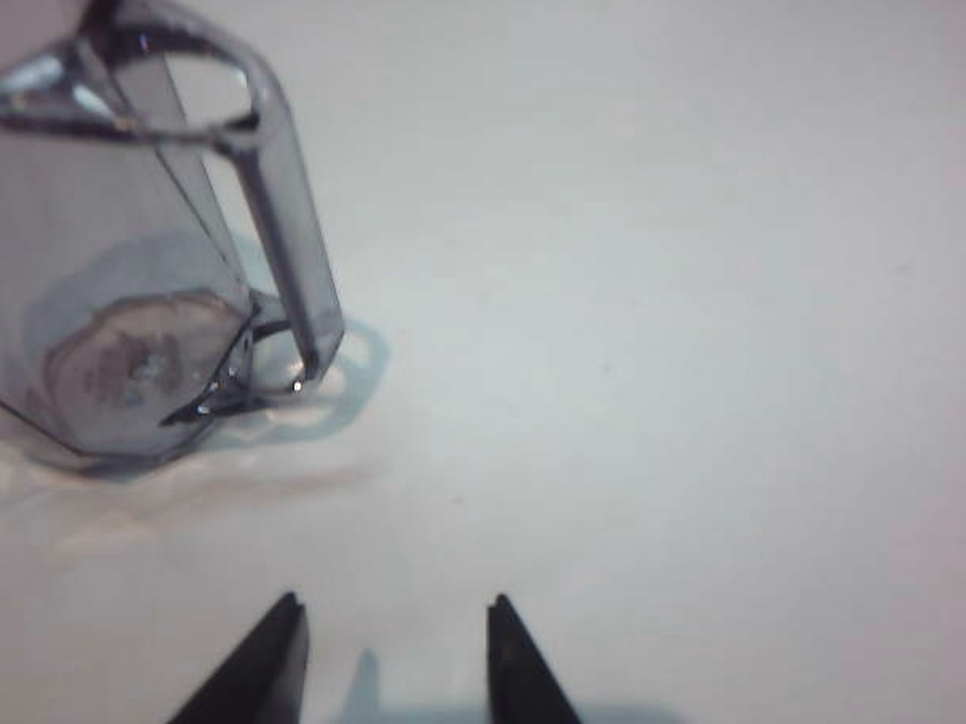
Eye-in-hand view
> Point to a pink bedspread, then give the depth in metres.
pink bedspread not found
> How much approach distance remains between the fingertips and the squared loop handle?
0.060 metres
